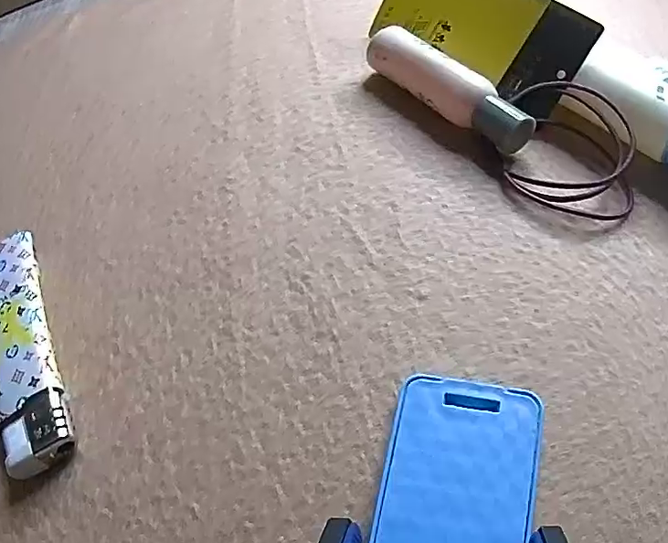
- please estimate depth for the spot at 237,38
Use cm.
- 26.1 centimetres
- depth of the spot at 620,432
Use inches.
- 5.4 inches
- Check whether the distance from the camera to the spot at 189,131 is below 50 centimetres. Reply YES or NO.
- YES
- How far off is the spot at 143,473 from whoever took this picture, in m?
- 0.142 metres
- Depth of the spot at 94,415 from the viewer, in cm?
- 15.3 centimetres
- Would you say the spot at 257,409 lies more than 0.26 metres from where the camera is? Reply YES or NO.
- NO
